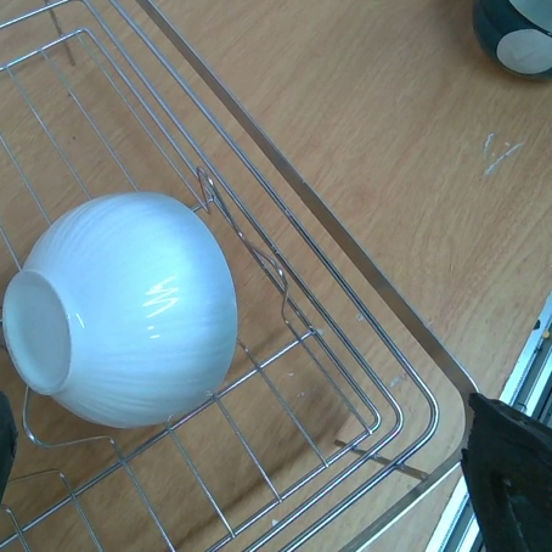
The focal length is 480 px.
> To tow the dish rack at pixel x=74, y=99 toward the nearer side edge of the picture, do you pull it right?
No.
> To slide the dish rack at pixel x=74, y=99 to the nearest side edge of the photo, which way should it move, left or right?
Left.
